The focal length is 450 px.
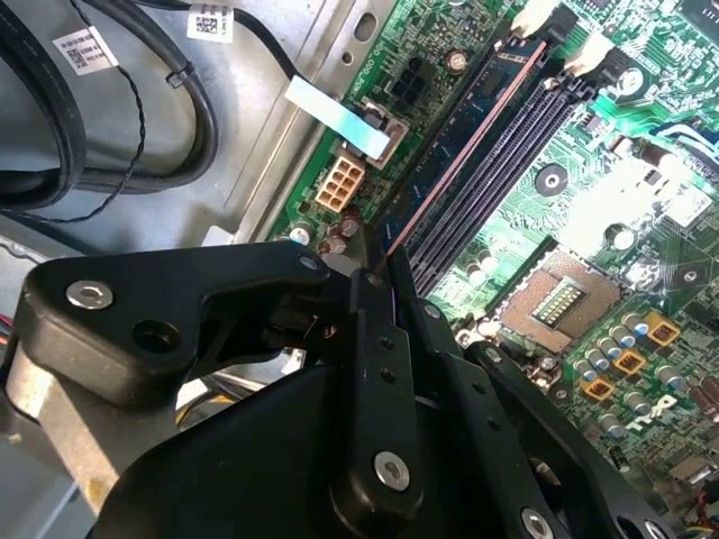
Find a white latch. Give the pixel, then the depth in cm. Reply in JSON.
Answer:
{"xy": [537, 17], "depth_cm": 12.5}

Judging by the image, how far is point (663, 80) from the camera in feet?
0.484

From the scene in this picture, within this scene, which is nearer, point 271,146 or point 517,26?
point 517,26

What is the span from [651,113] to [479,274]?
0.082 metres

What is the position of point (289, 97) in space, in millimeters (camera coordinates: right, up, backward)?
(-22, 54, -140)

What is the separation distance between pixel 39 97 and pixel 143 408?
0.389ft

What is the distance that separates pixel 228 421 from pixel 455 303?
0.447 ft

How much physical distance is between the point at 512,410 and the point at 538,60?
10.2 cm

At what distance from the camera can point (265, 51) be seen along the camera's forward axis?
0.524ft

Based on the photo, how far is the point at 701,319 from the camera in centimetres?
19.0

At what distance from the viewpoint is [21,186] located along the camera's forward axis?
0.155 m

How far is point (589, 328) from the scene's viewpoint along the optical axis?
7.52 inches

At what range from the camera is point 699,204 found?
167 mm

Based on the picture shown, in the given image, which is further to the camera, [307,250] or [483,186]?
[483,186]

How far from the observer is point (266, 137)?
0.173 metres

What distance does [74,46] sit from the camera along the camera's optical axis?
0.156 metres

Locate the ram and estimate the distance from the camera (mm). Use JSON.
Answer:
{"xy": [466, 142], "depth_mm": 141}

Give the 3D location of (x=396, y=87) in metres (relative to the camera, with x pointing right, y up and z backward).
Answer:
(0.012, 0.057, -0.139)
